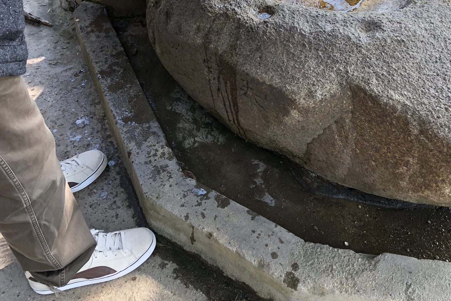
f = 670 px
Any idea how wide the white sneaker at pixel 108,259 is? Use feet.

Around 0.4 feet.

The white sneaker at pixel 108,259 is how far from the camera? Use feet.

Around 4.5 feet.

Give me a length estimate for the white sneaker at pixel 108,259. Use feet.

Around 0.9 feet.

